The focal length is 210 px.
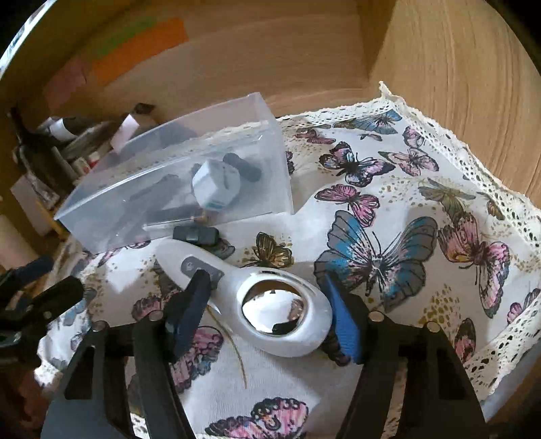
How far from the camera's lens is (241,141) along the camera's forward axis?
0.129 m

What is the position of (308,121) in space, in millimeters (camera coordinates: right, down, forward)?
(69, -163, 299)

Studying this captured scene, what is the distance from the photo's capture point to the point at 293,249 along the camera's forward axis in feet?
0.488

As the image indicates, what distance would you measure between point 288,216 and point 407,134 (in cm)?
23.1

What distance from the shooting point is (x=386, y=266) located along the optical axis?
0.120m

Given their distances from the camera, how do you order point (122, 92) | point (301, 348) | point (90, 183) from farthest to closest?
point (122, 92) → point (90, 183) → point (301, 348)

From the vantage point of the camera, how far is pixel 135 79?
0.882 feet

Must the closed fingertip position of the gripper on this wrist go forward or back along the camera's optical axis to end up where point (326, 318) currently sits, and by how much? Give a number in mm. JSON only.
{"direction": "back", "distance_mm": 40}

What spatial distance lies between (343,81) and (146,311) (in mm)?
459

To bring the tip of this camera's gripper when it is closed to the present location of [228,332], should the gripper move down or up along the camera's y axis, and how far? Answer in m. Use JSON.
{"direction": "down", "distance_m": 0.031}

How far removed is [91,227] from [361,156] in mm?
309

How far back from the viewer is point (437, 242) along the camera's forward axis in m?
0.102

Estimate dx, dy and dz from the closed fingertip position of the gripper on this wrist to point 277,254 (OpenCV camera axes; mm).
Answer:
(8, -14, 20)

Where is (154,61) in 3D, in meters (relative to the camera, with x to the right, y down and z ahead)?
(-0.202, -0.299, 0.253)

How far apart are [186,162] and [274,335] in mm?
123

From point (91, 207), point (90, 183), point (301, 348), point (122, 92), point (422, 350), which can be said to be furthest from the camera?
point (122, 92)

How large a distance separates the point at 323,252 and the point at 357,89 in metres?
0.369

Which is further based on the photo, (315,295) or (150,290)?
(150,290)

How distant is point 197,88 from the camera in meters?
0.312

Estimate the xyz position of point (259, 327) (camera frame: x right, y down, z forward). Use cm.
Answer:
(-0.3, 5.1, 9.5)

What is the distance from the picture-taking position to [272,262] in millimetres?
145

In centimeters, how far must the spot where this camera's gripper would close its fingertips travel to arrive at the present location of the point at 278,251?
2.8

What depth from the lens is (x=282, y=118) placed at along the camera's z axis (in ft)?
1.025

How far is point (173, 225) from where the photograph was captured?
0.180 m

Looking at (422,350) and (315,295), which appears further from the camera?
(315,295)

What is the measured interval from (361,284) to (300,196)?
0.096m
